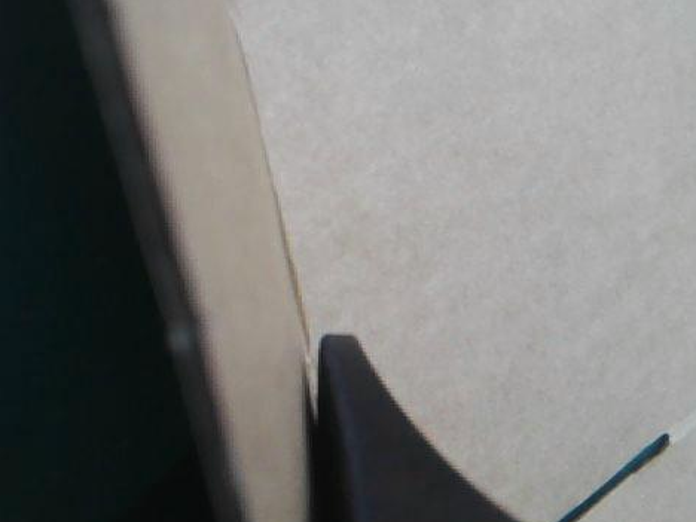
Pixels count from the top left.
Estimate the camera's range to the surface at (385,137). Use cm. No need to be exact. 18 cm
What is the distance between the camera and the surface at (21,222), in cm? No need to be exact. 14 cm
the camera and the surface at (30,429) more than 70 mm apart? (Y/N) Y
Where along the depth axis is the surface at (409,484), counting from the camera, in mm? 78 mm
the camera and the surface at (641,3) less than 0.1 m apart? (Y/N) N
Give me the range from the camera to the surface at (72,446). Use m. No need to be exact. 0.15 m
